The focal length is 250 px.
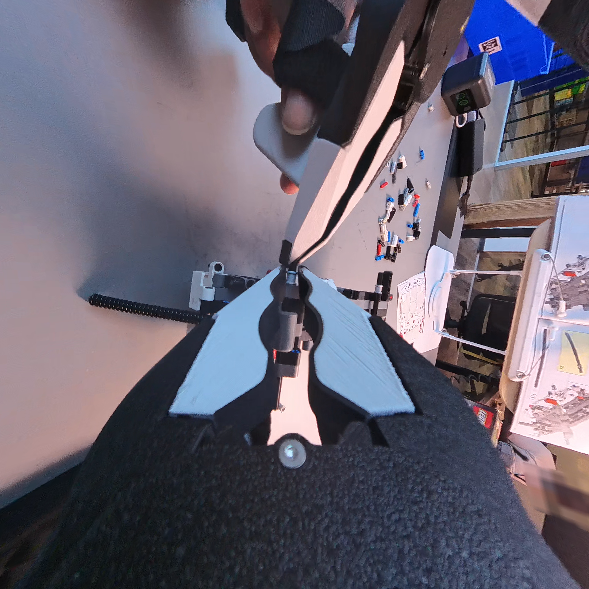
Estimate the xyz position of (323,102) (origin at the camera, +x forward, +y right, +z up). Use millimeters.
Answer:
(106, 12, 83)

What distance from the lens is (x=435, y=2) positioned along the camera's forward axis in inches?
3.57

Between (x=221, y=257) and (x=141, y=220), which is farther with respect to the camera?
(x=221, y=257)

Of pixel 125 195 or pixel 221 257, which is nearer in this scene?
pixel 125 195

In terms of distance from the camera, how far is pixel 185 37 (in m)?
0.163

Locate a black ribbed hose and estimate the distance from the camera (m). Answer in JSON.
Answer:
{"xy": [143, 309], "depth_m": 0.151}

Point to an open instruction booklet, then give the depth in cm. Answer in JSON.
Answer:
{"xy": [567, 318], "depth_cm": 38.0}

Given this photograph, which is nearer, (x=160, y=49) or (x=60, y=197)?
(x=60, y=197)

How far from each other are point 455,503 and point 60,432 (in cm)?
20.4

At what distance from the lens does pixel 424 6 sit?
9.0cm

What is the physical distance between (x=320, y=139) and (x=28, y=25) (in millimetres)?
154

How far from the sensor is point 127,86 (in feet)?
0.483

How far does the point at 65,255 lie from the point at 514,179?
5.694 metres

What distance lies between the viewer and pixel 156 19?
15.2 centimetres

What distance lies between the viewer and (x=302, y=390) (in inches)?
11.63

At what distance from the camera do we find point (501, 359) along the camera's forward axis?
189.6 cm

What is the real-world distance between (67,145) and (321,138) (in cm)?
13.9

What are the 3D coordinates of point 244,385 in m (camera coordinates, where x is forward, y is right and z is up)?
(0.070, -0.014, -0.026)

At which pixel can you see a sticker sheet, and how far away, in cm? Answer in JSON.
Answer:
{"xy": [411, 306], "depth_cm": 46.0}

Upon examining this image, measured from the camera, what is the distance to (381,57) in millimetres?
85

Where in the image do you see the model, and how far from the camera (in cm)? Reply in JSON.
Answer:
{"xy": [223, 283], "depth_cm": 15.5}
